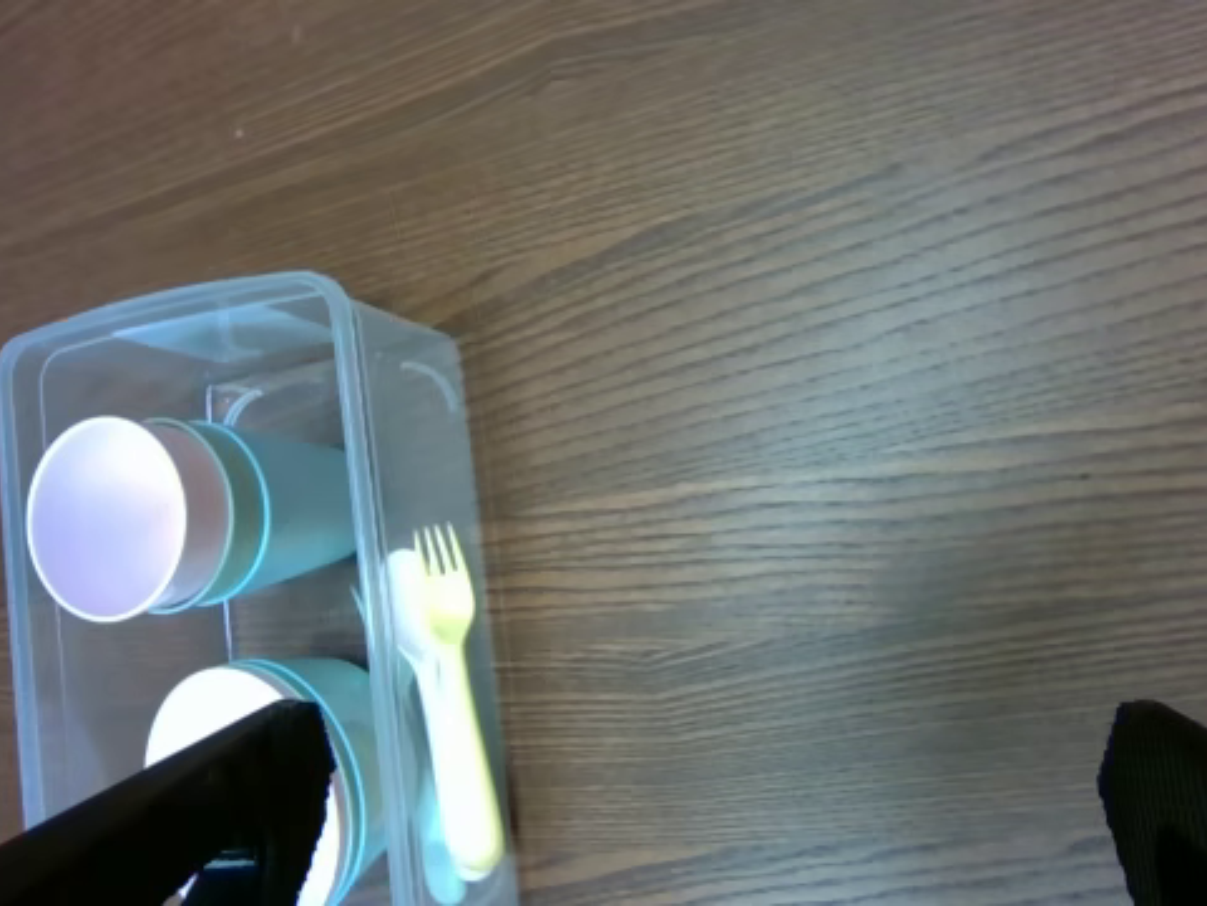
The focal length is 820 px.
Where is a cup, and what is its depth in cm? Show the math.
Location: (126, 517)
Edge pixels: (126, 421), (126, 617)
Size in the image = 617 - 421 = 196 px
Actual size ~ 7.2 cm
Distance from the camera = focal length * actual size / size in the image = 820 * 7.2 / 196 = 30.1 cm
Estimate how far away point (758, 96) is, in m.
0.363
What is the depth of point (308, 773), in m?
0.092
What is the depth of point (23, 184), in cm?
48.7
